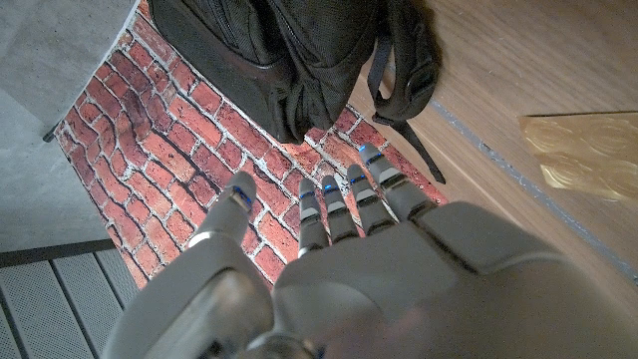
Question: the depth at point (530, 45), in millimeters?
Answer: 152 mm

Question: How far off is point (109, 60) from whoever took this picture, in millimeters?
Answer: 839 mm

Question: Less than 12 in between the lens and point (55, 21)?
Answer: nope

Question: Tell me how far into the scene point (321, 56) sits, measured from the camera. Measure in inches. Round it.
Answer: 7 in

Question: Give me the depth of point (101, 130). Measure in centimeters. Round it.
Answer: 80 cm

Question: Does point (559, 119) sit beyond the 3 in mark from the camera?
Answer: yep

